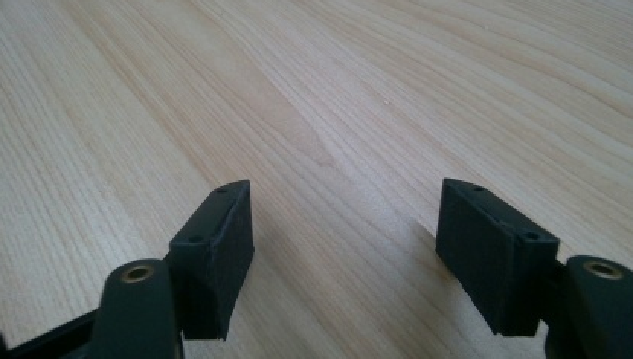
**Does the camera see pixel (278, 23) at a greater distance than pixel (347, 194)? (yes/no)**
yes

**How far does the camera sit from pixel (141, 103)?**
14.0 cm

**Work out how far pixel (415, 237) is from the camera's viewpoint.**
10.9 cm

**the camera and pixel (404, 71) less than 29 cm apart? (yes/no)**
yes

